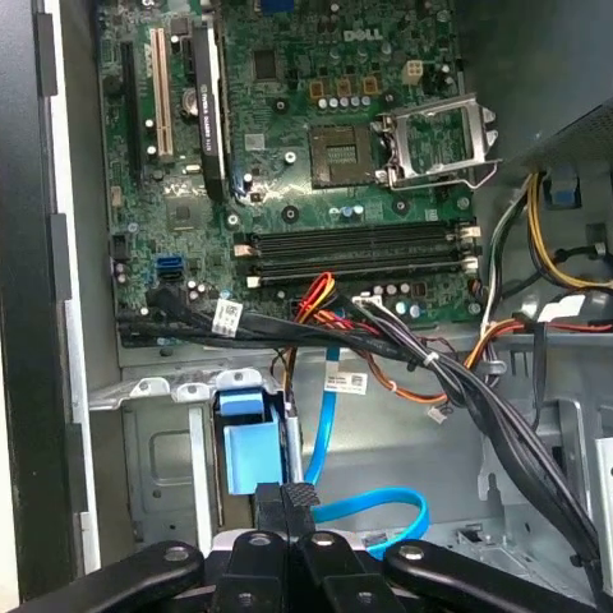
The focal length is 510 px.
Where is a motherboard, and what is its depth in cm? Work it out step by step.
Pixel: (259, 156)
Endpoints: (107, 163), (465, 163)
Size in pixels = 465 - 107 = 358 px
Real size ≈ 23.3 cm
Distance from the camera = focal length × real size / size in pixels = 510 × 23.3 / 358 = 33.2 cm
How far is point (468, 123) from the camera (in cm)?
32.8
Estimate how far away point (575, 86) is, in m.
0.246
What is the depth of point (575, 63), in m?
0.245
